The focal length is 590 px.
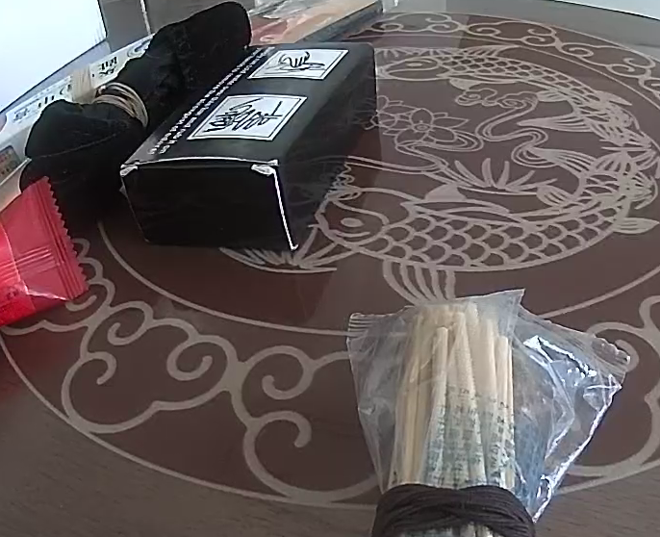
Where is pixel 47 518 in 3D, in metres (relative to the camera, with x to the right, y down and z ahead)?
(-0.076, 0.059, 0.132)

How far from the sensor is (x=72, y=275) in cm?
19.3

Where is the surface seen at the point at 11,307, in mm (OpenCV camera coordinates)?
(-107, 7, 177)

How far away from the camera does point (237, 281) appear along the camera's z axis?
0.186m

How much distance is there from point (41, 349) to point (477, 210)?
0.152 metres

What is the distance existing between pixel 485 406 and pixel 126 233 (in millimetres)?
162

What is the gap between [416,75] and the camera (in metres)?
0.289

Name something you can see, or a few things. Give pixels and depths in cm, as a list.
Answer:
- black box [260,143]: 18.1 cm

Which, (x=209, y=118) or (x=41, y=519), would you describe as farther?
(x=209, y=118)

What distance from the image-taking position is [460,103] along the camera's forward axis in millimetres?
260

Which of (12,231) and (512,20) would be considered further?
(512,20)

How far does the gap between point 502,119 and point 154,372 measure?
17.4 centimetres

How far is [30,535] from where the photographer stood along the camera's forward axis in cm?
12.9

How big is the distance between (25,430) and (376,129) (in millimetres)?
176

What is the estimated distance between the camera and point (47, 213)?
0.191m

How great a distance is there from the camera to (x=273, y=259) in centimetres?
19.1

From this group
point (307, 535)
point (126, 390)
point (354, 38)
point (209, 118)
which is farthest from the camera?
point (354, 38)

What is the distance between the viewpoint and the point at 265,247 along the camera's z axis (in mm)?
195
